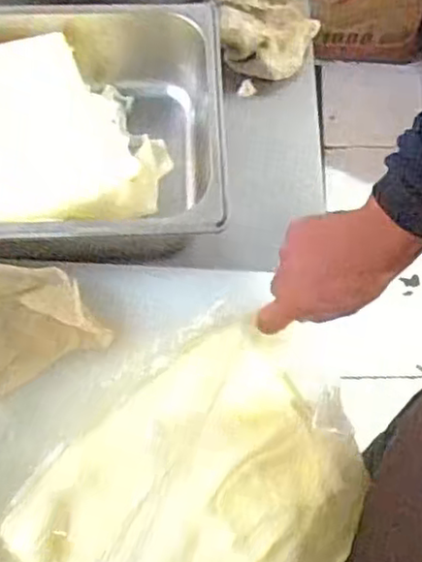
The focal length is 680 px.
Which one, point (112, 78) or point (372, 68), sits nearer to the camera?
point (112, 78)

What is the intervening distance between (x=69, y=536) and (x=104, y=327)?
19.5 centimetres

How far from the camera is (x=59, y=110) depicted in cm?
74.8

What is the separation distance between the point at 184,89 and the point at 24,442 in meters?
0.419

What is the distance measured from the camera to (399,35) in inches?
61.54

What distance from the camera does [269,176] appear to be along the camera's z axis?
1418 millimetres

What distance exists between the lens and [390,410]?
55.65 inches

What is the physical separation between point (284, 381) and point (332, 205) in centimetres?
104.9

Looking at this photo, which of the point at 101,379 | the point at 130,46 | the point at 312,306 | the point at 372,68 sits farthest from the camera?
the point at 372,68

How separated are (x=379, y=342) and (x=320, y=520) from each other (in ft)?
3.338

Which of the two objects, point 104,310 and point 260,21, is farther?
point 260,21

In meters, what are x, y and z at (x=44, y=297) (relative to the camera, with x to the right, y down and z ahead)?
(-0.153, 0.016, 0.630)

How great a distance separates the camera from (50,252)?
681 millimetres

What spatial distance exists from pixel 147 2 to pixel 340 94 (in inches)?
39.38

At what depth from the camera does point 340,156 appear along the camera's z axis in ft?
5.431

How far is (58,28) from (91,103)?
0.081 m

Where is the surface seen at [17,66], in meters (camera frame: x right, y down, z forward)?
(-0.199, -0.221, 0.721)

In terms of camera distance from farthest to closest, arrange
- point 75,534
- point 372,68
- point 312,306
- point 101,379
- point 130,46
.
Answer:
point 372,68 → point 130,46 → point 101,379 → point 312,306 → point 75,534

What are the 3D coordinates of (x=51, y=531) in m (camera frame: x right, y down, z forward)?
(-0.119, 0.188, 0.504)

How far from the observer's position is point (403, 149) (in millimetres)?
511

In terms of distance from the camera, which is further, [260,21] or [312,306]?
[260,21]

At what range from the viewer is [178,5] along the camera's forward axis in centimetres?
72.1

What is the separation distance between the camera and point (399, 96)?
1.631m
